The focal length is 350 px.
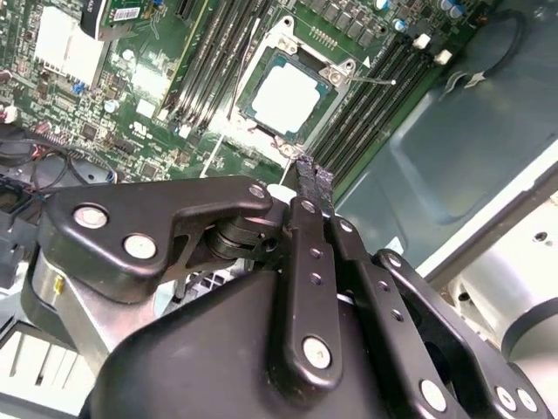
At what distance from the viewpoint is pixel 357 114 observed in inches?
10.99

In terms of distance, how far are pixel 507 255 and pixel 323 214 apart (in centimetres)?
28.0

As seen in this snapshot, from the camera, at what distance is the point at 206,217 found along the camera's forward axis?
0.312ft

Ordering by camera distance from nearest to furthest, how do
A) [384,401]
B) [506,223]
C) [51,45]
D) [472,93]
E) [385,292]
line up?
[384,401]
[385,292]
[506,223]
[472,93]
[51,45]

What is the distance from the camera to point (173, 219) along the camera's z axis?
0.083 m

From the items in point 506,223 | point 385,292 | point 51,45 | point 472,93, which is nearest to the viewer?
point 385,292

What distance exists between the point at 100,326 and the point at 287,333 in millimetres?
35

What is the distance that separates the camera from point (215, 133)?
0.967 ft

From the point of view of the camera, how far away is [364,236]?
25.5cm

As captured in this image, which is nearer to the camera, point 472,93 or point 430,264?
point 430,264

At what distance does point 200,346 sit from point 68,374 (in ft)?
2.001

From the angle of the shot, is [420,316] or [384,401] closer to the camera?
[384,401]

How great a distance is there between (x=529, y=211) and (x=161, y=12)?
0.261 meters

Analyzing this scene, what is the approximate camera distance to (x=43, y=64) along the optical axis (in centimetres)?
26.9

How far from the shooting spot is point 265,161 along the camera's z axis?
1.008 feet

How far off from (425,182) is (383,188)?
44mm

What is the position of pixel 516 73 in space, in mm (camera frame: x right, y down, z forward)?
(137, -77, 195)

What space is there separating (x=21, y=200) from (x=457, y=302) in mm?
427

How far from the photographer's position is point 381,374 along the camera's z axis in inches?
2.84

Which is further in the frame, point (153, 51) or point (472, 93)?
point (153, 51)

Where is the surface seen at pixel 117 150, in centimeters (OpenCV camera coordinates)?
(-14.3, -5.1, 30.7)

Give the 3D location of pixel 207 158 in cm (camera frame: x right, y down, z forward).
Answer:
(-6.2, -4.4, 30.8)

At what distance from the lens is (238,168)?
31.2 centimetres
